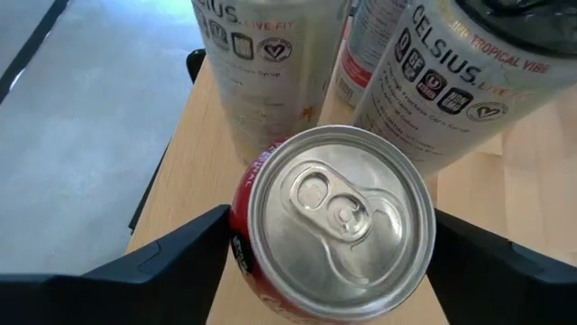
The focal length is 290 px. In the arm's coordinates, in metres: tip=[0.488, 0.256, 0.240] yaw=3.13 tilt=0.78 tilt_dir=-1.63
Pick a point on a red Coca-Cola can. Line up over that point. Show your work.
Red Coca-Cola can: pixel (329, 226)
Spot straight below the gripper: (318, 216)
Offset right in the picture: about -0.001 m
Offset up in the picture: about -0.011 m
Picture right, in the arm's axes = (cos(yaw), sin(yaw)) = (cos(3.13), sin(3.13)) = (-1.000, 0.012)
Picture up, in the arm's axes = (-sin(yaw), cos(yaw)) = (-0.012, -1.000)
Move = offset right * picture right + offset up * picture up = -0.001 * (-1.000, 0.012) + (-0.011) * (-0.012, -1.000) = (0.001, 0.011) m
Goal = tip + move = (0.488, 0.256) + (0.001, 0.011) = (0.489, 0.267) m
Distance to move = sqrt(0.001^2 + 0.011^2) = 0.011 m
Already lined up (within 0.02 m)? 0.011 < 0.02, so yes
